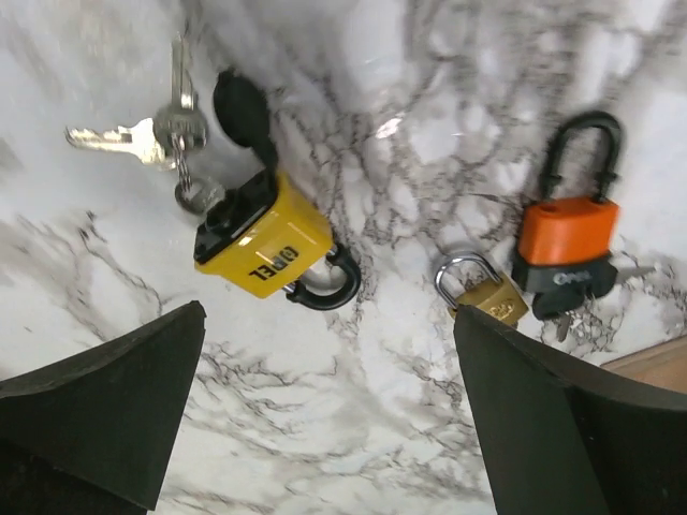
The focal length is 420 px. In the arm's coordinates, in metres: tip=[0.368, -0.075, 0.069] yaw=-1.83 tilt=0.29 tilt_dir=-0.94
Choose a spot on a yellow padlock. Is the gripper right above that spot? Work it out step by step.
Yellow padlock: pixel (268, 249)
Where the gripper would land: (317, 263)
Gap right in the picture ≈ -0.019 m
Gap up in the picture ≈ 0.010 m
Picture right, in the arm's axes = (cos(yaw), sin(yaw)) = (cos(-1.83), sin(-1.83)) = (-0.256, -0.967)
Picture up, in the arm's axes = (-sin(yaw), cos(yaw)) = (0.967, -0.256)
Move = gap right * picture right + gap up * picture up = -0.019 * (-0.256, -0.967) + 0.010 * (0.967, -0.256) = (0.015, 0.016) m
New position = tip + move = (0.368, -0.075) + (0.015, 0.016) = (0.383, -0.059) m
Distance to move = sqrt(0.015^2 + 0.016^2) = 0.022 m
Lined up (within 0.02 m)? 0.022 >= 0.02, so no
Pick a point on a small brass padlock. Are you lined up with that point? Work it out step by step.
Small brass padlock: pixel (484, 295)
Where the gripper would land: (317, 263)
Gap right in the picture ≈ 0.090 m
Gap up in the picture ≈ -0.047 m
Picture right, in the arm's axes = (cos(yaw), sin(yaw)) = (cos(-1.83), sin(-1.83)) = (-0.256, -0.967)
Picture up, in the arm's axes = (-sin(yaw), cos(yaw)) = (0.967, -0.256)
Move = gap right * picture right + gap up * picture up = 0.090 * (-0.256, -0.967) + (-0.047) * (0.967, -0.256) = (-0.068, -0.075) m
New position = tip + move = (0.368, -0.075) + (-0.068, -0.075) = (0.300, -0.150) m
Distance to move = sqrt((-0.068)^2 + (-0.075)^2) = 0.101 m
Lined up (within 0.02 m)? 0.101 >= 0.02, so no
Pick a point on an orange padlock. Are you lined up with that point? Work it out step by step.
Orange padlock: pixel (566, 241)
Where the gripper would land: (317, 263)
Gap right in the picture ≈ 0.117 m
Gap up in the picture ≈ -0.006 m (as if seen from straight overhead; perspective puts the point's pixel above the landing spot)
Picture right, in the arm's axes = (cos(yaw), sin(yaw)) = (cos(-1.83), sin(-1.83)) = (-0.256, -0.967)
Picture up, in the arm's axes = (-sin(yaw), cos(yaw)) = (0.967, -0.256)
Move = gap right * picture right + gap up * picture up = 0.117 * (-0.256, -0.967) + (-0.006) * (0.967, -0.256) = (-0.036, -0.112) m
New position = tip + move = (0.368, -0.075) + (-0.036, -0.112) = (0.332, -0.187) m
Distance to move = sqrt((-0.036)^2 + (-0.112)^2) = 0.118 m
Lined up (within 0.02 m)? 0.118 >= 0.02, so no
